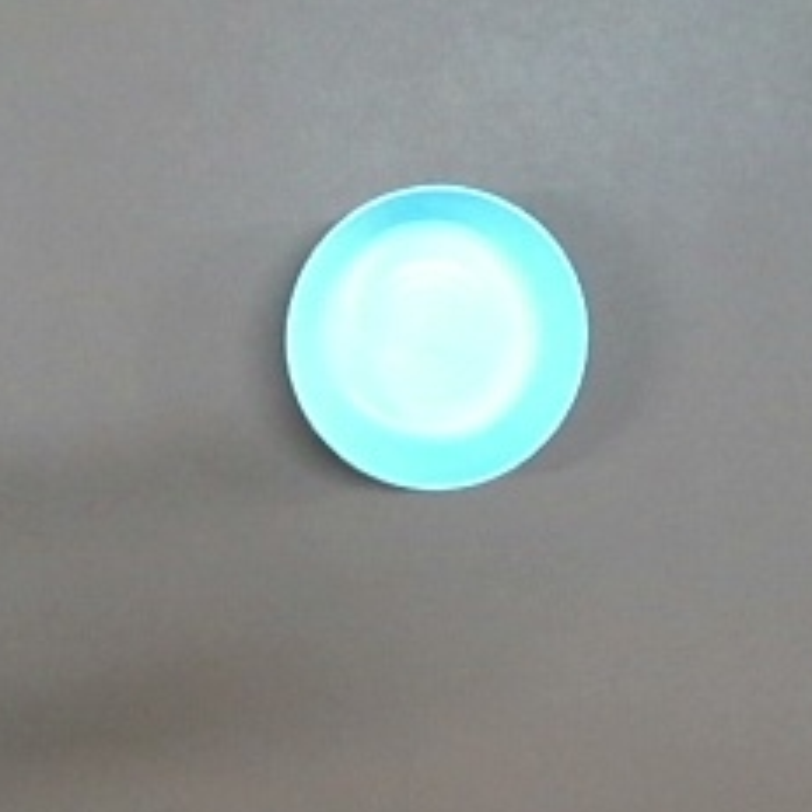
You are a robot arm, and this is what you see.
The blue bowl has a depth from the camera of 56.8 centimeters.
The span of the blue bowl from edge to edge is 12.1 centimeters.
